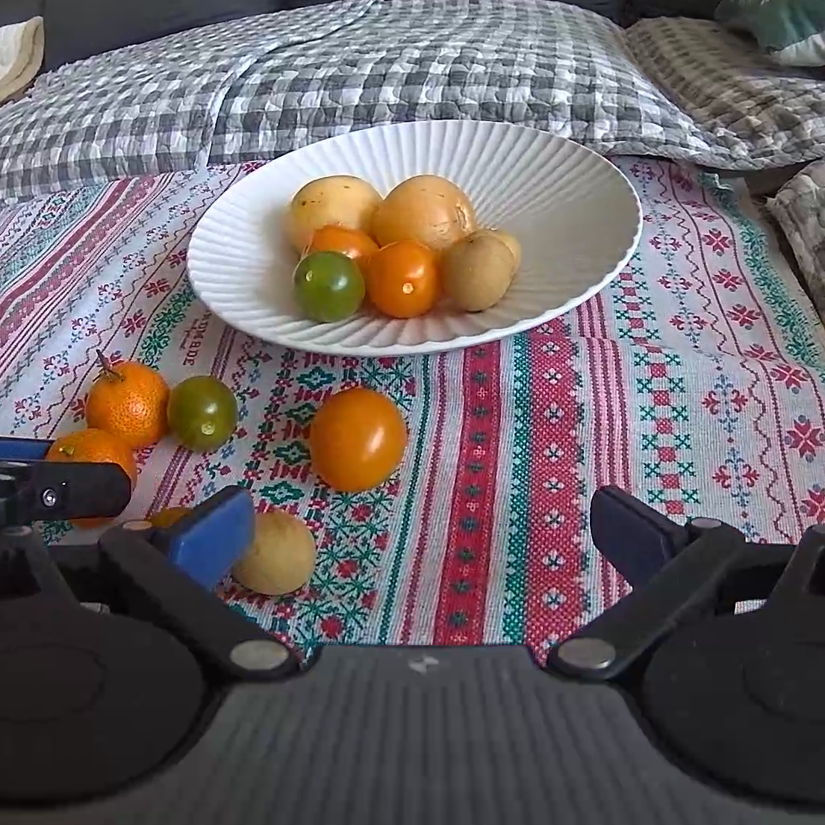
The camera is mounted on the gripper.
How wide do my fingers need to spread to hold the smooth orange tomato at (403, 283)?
2.8 centimeters.
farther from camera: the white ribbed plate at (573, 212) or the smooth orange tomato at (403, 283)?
The white ribbed plate.
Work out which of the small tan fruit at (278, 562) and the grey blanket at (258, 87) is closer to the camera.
The small tan fruit.
